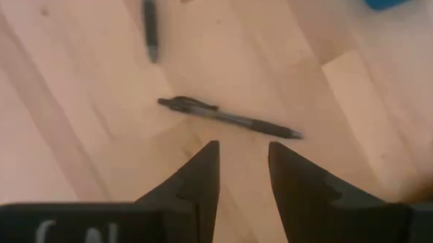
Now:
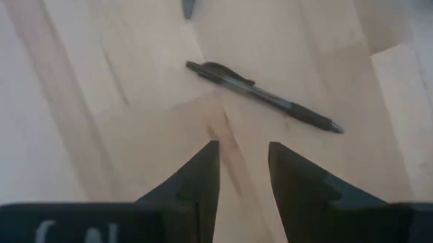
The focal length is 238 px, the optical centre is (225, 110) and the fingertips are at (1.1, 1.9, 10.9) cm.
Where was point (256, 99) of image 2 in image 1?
[222, 121]
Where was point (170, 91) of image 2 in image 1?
[148, 125]
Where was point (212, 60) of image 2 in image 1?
[179, 94]
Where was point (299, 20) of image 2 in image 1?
[251, 48]
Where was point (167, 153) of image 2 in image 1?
[152, 175]
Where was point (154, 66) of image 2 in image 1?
[132, 106]
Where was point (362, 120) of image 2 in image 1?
[319, 124]
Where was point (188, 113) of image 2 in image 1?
[166, 141]
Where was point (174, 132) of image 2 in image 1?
[156, 158]
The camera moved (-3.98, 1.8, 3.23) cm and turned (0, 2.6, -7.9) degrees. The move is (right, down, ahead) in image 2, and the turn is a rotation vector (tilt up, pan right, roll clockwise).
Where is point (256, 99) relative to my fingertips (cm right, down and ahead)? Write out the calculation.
In image 1: (222, 121)
Lens distortion: small
Corrected for the turn = (222, 121) rotated by (0, -2.6, 7.9) degrees = (210, 120)
Shift in x = 210 - 256 = -46 px
Pixels from centre = 210 - 225 = -15 px
Depth = (focal length × move right - pixels from centre × move ahead) / shift = (238 × (-3.98) - (-15) × 3.23) / (-46) = (-947.24 - (-48.45)) / (-46) = -898.79 / (-46) = 19.5 cm
Right of the camera = (x - centre x) × depth / focal length = (256 - 225) × 19.5 / 238 = 2.5 cm
Down from the camera = (y - centre y) × depth / focal length = (99 - 110) × 19.5 / 238 = -0.9 cm
From the fingertips = (right, down, depth) - fingertips = (2.5, -0.9, 19.5) - (1.1, 1.9, 10.9) = (1.4, -2.8, 8.6) cm
Between the fingers? no
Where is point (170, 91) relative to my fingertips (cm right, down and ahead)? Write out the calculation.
In image 1: (148, 125)
Lens distortion: small
Corrected for the turn = (148, 125) rotated by (0, -2.6, 7.9) degrees = (135, 114)
Shift in x = 135 - 170 = -35 px
Pixels from centre = 135 - 225 = -90 px
Depth = (focal length × move right - pixels from centre × move ahead) / shift = (238 × (-3.98) - (-90) × 3.23) / (-35) = (-947.24 - (-290.7)) / (-35) = -656.54 / (-35) = 18.8 cm
Right of the camera = (x - centre x) × depth / focal length = (170 - 225) × 18.8 / 238 = -4.3 cm
Down from the camera = (y - centre y) × depth / focal length = (91 - 110) × 18.8 / 238 = -1.5 cm
From the fingertips = (right, down, depth) - fingertips = (-4.3, -1.5, 18.8) - (1.1, 1.9, 10.9) = (-5.4, -3.4, 7.9) cm
Between the fingers? no
